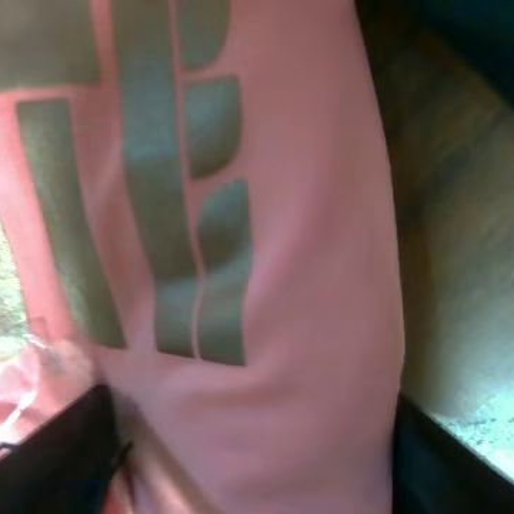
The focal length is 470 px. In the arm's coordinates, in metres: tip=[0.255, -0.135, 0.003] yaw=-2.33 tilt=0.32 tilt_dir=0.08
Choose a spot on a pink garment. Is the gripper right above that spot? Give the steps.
Pink garment: pixel (202, 97)
Going straight down, the gripper lands at: (243, 425)
Offset right in the picture: about -0.006 m
Offset up in the picture: about 0.063 m
Picture right, in the arm's axes = (cos(yaw), sin(yaw)) = (cos(-2.33), sin(-2.33)) = (-0.688, -0.725)
Picture up, in the arm's axes = (-sin(yaw), cos(yaw)) = (0.725, -0.688)
Move = offset right * picture right + offset up * picture up = -0.006 * (-0.688, -0.725) + 0.063 * (0.725, -0.688) = (0.050, -0.039) m
Goal = tip + move = (0.255, -0.135) + (0.050, -0.039) = (0.305, -0.174) m
Length of the move = sqrt(0.050^2 + (-0.039)^2) = 0.063 m
Lined up (within 0.02 m)? 0.063 >= 0.02, so no
